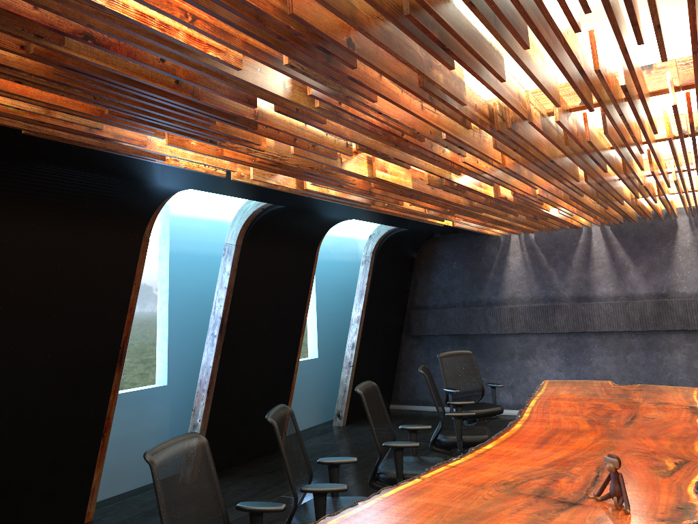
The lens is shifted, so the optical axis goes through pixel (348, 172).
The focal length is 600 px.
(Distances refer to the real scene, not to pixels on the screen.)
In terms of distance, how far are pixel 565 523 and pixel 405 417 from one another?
7.54 m

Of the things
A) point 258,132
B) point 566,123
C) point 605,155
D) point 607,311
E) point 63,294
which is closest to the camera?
point 258,132

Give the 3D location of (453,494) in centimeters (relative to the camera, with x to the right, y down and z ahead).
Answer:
(60, 183, 341)

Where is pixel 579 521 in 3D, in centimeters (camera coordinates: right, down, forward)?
(112, 170, 290)

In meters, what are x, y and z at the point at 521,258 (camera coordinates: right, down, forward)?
(2.94, 1.47, 10.18)

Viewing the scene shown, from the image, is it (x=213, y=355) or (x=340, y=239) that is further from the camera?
(x=340, y=239)

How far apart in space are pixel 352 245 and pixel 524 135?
7952 mm

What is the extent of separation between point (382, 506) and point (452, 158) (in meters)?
2.37

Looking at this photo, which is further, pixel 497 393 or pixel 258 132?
pixel 497 393

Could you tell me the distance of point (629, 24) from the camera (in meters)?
3.83

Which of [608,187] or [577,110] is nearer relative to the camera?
[577,110]

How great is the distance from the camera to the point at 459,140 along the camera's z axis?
3.89 m

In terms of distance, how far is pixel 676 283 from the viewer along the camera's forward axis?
894cm

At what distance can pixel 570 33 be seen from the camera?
260cm

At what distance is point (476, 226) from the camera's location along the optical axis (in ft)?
28.9

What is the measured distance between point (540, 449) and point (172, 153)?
3324 mm

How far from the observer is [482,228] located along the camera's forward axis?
356 inches

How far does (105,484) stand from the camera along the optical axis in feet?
21.1

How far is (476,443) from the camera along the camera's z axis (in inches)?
230

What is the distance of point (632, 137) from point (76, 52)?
3476 millimetres

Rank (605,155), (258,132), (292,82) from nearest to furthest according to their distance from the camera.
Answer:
(292,82) → (258,132) → (605,155)

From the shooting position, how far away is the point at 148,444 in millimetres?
6966

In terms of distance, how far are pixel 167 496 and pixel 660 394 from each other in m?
5.36
